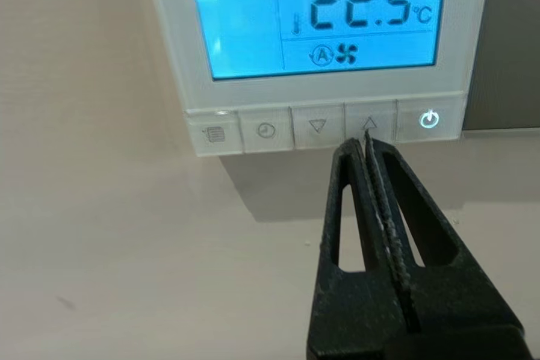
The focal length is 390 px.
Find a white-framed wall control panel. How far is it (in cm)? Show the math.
Position in the image: (319, 90)
Edge pixels: (170, 55), (474, 55)
Span in the image = 474 - 170 = 304 px
Physical span ≈ 8.4 cm
Depth = focal length · physical span / span in the image = 390 · 8.4 / 304 = 10.8 cm
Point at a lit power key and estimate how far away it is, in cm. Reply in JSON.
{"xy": [430, 119], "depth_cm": 11.8}
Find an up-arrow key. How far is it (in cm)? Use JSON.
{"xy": [370, 122], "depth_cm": 11.8}
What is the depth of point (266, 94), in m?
0.113
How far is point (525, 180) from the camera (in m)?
0.154
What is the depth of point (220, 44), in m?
0.105
